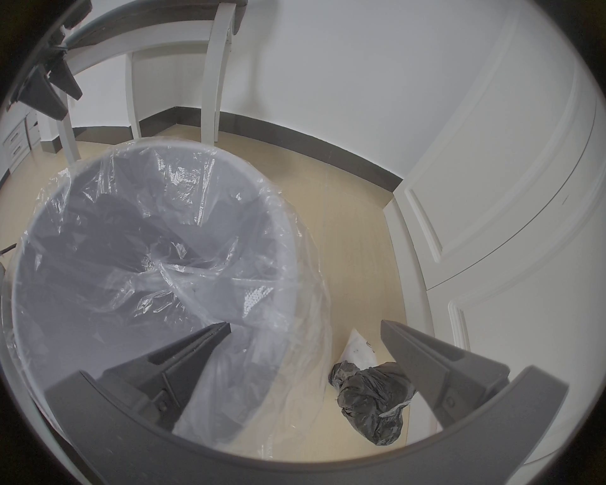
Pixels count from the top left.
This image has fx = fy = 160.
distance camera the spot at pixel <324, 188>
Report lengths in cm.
The depth is 58.7 centimetres.
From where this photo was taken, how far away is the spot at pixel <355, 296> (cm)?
Close to 36.7 centimetres.
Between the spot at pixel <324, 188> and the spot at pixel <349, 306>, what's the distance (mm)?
421 millimetres
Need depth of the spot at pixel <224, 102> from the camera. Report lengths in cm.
About 52.7 centimetres.
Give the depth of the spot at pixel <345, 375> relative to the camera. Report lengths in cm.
Close to 20.8 centimetres.
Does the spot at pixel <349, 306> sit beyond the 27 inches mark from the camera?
no
